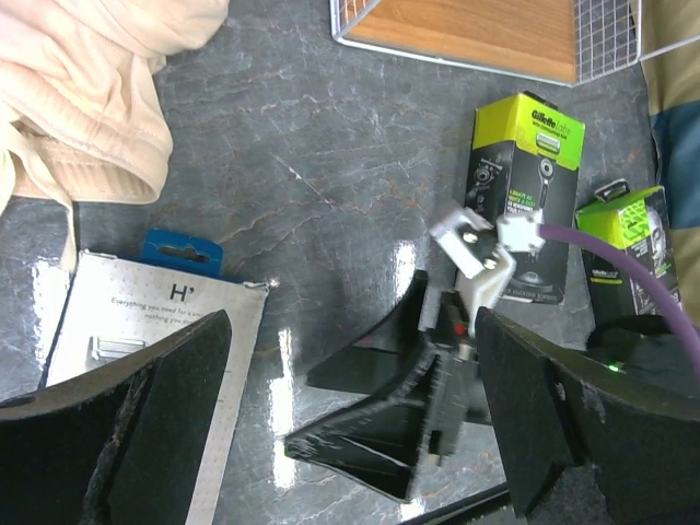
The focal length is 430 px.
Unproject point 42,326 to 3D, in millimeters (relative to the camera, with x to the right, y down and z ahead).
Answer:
(-194, 39, 262)

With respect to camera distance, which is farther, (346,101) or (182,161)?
(346,101)

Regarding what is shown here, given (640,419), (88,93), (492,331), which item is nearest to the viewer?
(640,419)

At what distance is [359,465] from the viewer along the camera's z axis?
0.252 metres

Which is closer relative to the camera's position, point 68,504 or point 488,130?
point 68,504

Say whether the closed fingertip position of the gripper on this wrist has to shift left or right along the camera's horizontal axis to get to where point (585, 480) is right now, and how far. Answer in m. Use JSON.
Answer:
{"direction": "right", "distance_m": 0.043}

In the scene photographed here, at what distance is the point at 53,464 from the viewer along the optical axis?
62 mm

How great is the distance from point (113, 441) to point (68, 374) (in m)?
0.204

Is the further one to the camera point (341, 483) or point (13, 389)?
point (341, 483)

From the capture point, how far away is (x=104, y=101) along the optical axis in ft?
0.801

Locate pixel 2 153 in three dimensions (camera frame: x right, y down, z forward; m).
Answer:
(-0.188, -0.059, 0.225)

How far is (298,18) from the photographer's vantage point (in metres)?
0.333

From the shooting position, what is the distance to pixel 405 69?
0.382 m

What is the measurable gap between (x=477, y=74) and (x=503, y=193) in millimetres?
134

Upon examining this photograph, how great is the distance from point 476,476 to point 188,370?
1.368ft

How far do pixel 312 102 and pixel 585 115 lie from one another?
1.163 feet

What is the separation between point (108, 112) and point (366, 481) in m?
0.263

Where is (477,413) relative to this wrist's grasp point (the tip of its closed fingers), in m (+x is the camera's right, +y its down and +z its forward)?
(0.074, 0.071, 0.107)

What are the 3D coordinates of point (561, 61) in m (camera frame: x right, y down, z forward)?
(0.223, -0.220, 0.462)

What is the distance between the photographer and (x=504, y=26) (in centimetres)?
42.1

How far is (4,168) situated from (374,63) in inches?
10.85

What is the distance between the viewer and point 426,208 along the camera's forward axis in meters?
0.398

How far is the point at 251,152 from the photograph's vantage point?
1.046 ft

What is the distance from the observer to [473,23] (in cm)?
40.1

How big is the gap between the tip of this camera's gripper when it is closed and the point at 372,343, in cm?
17.2

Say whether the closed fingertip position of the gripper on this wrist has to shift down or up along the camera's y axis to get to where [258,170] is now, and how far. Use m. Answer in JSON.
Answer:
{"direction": "up", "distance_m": 0.089}

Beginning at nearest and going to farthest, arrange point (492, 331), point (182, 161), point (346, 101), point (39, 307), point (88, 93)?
point (492, 331)
point (88, 93)
point (39, 307)
point (182, 161)
point (346, 101)
